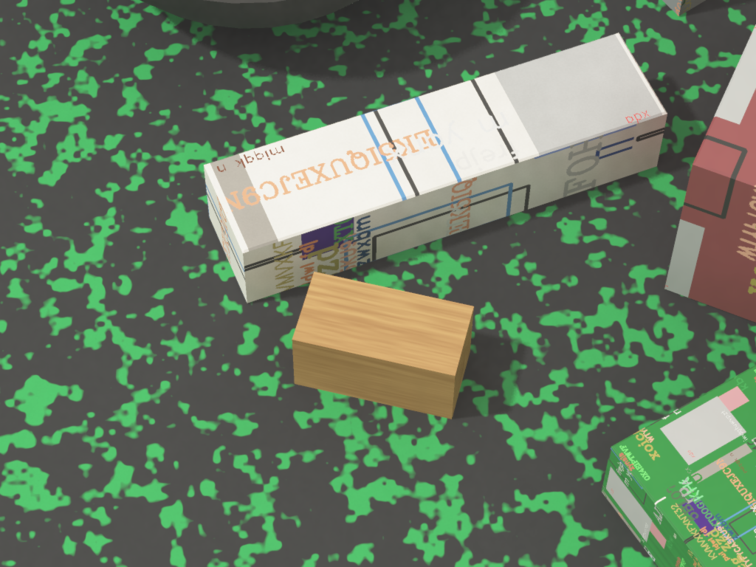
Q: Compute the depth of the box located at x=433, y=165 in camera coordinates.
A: approximately 82.0 centimeters
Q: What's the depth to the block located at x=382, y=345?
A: approximately 78.1 centimeters
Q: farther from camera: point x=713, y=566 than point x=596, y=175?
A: no
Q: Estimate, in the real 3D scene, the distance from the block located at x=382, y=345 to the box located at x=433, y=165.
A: approximately 8.1 centimeters
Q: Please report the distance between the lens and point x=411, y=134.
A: approximately 82.8 centimeters
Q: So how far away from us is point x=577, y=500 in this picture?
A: approximately 78.4 centimeters
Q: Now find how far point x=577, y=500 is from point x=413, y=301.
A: approximately 9.6 centimeters
